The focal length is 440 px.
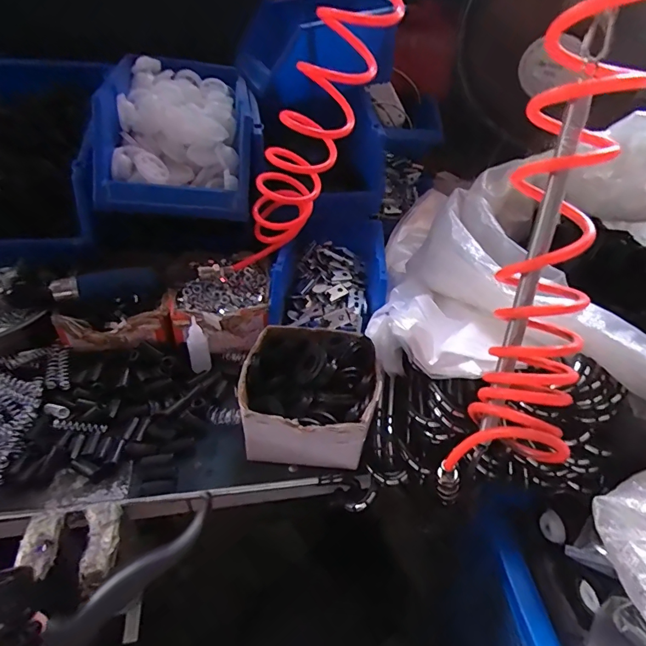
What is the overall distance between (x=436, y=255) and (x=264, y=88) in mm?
370

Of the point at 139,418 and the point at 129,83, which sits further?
the point at 129,83

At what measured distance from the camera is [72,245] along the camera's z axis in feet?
2.08

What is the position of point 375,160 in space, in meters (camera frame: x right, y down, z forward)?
(0.082, -0.252, 0.677)

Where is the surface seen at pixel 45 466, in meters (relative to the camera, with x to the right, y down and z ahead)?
(-0.290, 0.150, 0.457)

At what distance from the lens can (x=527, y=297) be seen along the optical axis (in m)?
0.36

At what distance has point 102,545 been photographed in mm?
379

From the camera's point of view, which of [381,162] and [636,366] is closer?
[636,366]

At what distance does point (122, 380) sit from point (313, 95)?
0.53 m

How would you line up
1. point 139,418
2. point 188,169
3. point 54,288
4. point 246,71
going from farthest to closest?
point 246,71 → point 188,169 → point 54,288 → point 139,418

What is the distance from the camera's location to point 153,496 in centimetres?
43.2

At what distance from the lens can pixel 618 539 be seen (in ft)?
1.16

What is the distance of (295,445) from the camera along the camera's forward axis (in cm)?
44.7

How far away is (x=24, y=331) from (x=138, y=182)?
0.25 meters

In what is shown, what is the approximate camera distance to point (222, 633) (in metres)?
0.54

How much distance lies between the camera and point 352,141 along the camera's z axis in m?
0.68

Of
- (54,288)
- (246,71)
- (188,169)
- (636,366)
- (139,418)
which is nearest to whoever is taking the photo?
(636,366)

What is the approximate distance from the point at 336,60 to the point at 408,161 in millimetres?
262

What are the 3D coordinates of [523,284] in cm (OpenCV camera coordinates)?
(16.5, -3.1, 35.9)

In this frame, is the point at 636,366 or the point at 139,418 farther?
the point at 139,418

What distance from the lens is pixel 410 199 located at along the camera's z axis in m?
0.88

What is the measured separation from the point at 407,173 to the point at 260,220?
1.299 ft

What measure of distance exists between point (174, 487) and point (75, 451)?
121 millimetres
